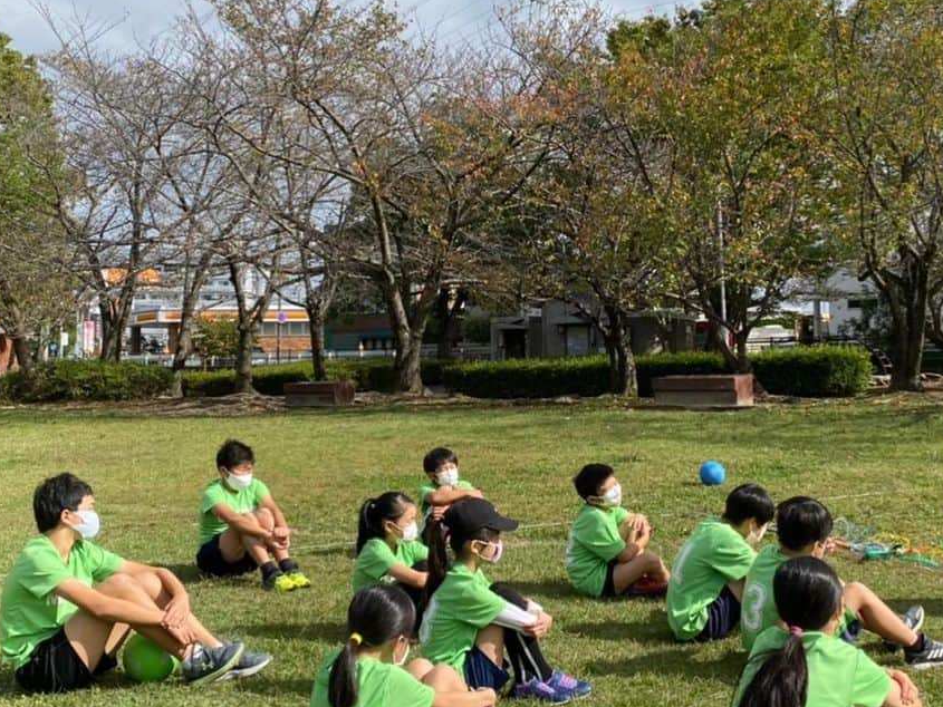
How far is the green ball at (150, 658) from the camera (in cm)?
470.7
